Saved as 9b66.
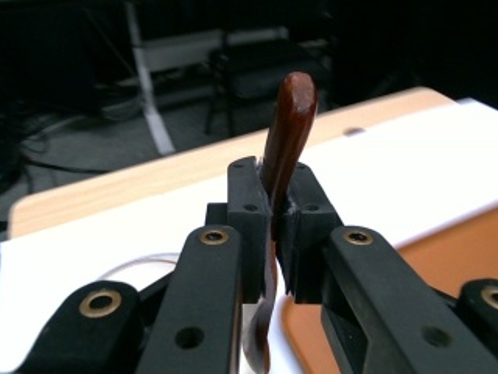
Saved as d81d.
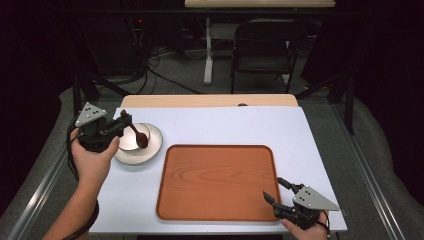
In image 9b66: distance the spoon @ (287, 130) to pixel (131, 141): 166.6 centimeters
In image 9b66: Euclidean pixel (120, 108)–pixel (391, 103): 156.4 centimeters
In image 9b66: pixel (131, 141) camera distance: 162.7 centimeters
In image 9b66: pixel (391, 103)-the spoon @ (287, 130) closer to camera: The spoon @ (287, 130)
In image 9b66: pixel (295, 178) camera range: 10.0 centimeters
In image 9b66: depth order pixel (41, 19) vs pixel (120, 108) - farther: Pixel (120, 108)
